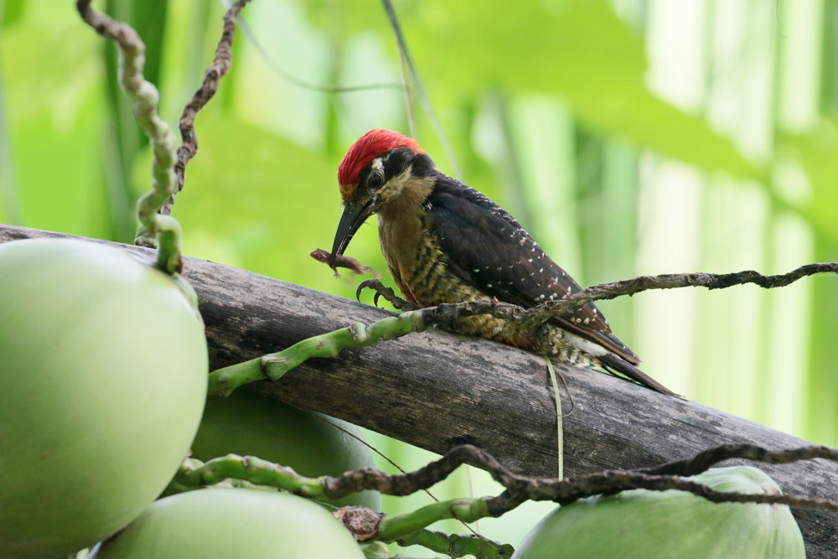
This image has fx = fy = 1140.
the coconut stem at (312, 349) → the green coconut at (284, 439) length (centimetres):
6.4
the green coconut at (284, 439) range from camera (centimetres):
58.2
